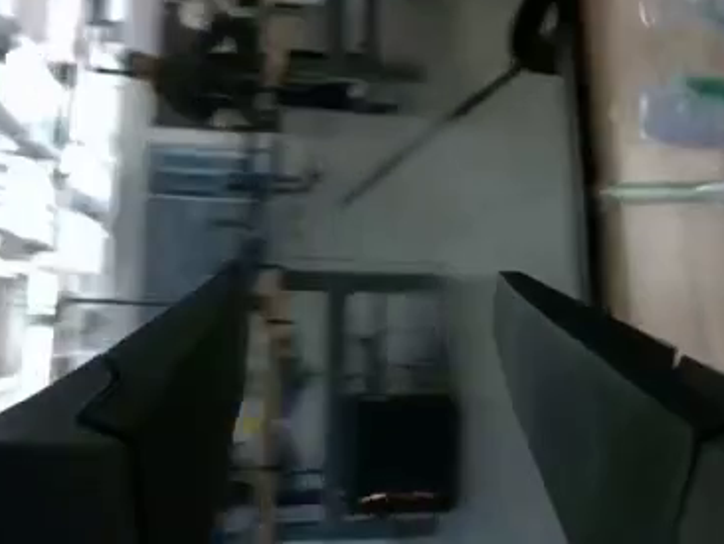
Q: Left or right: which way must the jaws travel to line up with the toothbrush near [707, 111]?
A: right
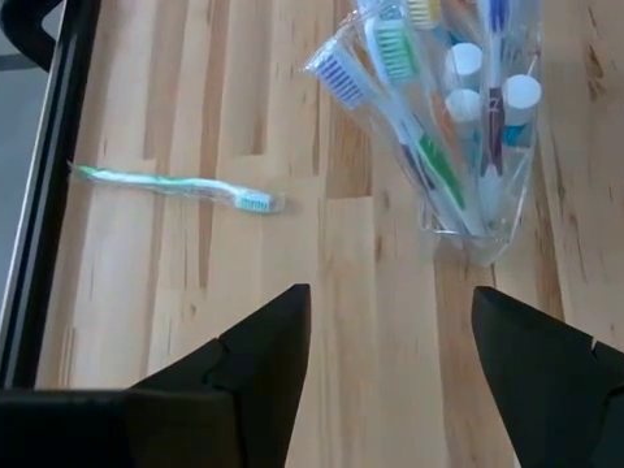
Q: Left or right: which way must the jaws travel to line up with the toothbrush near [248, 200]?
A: left
